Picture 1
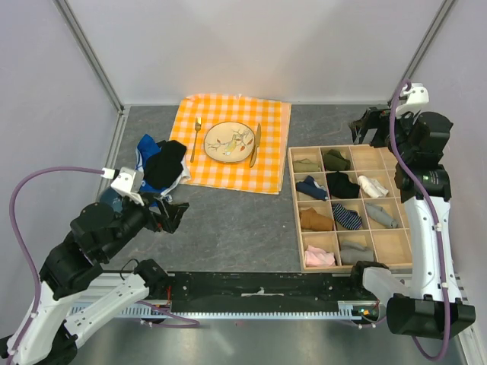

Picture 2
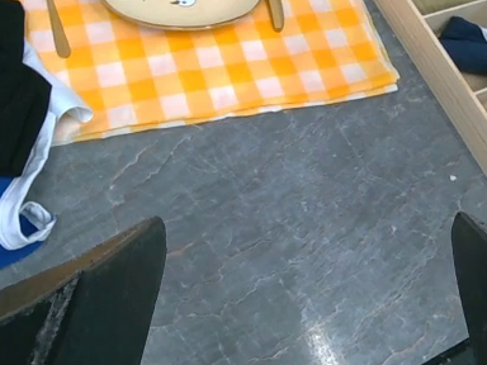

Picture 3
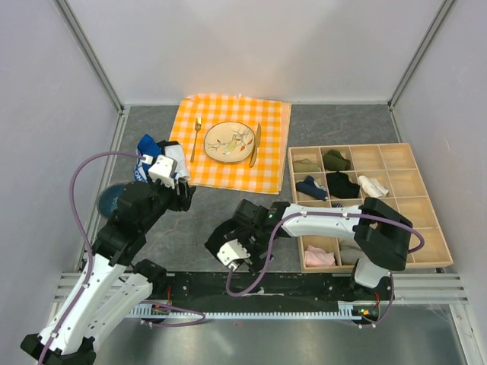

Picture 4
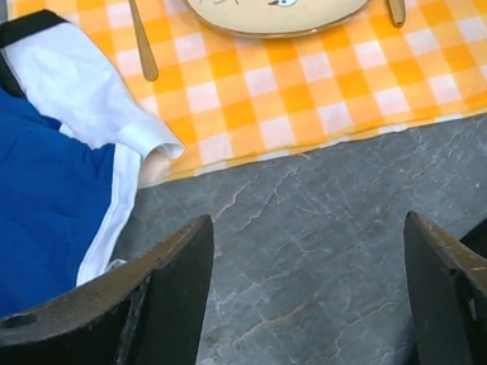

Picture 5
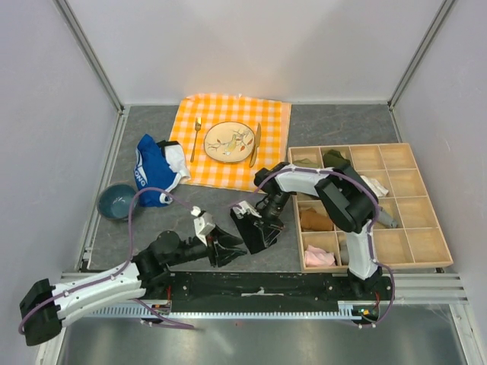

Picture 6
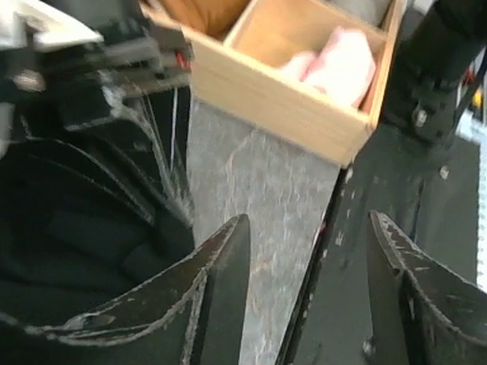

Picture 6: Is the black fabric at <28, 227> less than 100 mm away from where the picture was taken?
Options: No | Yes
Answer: No
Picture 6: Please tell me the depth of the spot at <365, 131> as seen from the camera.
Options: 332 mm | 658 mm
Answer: 332 mm
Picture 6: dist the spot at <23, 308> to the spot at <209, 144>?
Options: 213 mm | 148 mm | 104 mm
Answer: 148 mm
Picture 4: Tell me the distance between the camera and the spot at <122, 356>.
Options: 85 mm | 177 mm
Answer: 85 mm
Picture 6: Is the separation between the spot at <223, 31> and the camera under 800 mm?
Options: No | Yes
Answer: Yes
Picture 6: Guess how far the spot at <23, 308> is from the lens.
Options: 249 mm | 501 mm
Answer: 249 mm
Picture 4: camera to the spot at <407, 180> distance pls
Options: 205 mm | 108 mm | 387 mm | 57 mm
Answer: 387 mm
